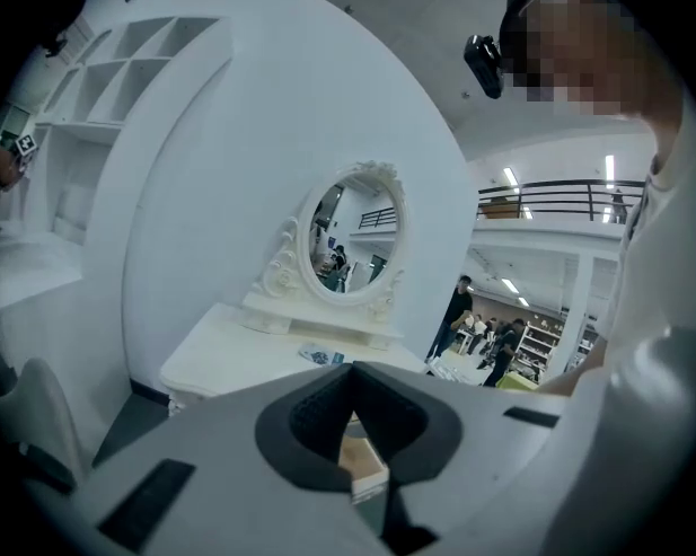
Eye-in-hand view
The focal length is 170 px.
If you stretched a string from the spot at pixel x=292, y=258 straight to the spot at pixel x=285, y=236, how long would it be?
Going straight from the spot at pixel x=292, y=258 to the spot at pixel x=285, y=236 covers 9.3 cm.
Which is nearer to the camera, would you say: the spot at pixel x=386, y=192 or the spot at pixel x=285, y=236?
Between the spot at pixel x=386, y=192 and the spot at pixel x=285, y=236, the one more in the foreground is the spot at pixel x=285, y=236.
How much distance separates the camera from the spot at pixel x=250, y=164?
The range from the camera to the spot at pixel x=250, y=164 is 56.7 cm.
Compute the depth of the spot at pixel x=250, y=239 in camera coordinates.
In this image, the depth of the spot at pixel x=250, y=239 is roughly 63.2 cm.
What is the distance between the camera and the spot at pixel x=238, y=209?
The distance between the lens and the spot at pixel x=238, y=209 is 59.1 cm.
